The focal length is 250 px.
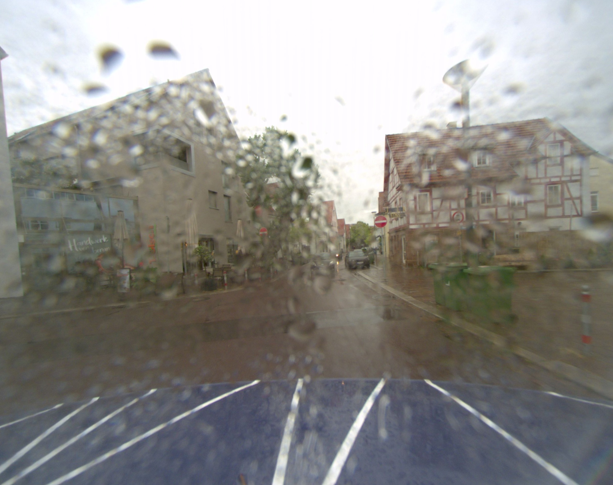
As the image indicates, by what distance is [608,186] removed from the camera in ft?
81.7

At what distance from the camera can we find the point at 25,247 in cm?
1162

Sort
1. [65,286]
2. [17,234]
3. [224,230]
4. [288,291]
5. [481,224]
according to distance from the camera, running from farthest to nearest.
[224,230], [481,224], [65,286], [17,234], [288,291]

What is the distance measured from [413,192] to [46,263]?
21.3 metres

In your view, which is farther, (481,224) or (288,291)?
(481,224)

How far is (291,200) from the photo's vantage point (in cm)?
1837

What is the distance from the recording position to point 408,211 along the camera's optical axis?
16.8 meters

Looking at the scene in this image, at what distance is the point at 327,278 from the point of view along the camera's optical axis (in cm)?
1441

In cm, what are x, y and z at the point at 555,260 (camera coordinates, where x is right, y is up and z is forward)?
(1338, -98, 1349)

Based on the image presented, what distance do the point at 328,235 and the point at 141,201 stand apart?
4689 centimetres

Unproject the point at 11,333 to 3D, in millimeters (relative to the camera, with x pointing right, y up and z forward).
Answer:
(-7073, -2183, 5626)

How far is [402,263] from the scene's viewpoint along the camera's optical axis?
18813 mm

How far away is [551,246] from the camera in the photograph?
14566mm

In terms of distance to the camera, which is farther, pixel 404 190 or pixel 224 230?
pixel 224 230

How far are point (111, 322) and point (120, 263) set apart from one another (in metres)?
10.5

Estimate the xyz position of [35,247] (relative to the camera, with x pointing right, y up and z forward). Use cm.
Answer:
(-1342, -24, 1190)

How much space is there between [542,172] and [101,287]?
28.7m

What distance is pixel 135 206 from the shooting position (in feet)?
51.4

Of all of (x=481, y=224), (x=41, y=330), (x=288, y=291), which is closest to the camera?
(x=41, y=330)

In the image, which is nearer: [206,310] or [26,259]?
[206,310]

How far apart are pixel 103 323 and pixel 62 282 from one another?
980cm

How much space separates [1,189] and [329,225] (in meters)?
55.6

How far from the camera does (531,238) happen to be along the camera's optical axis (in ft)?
47.9
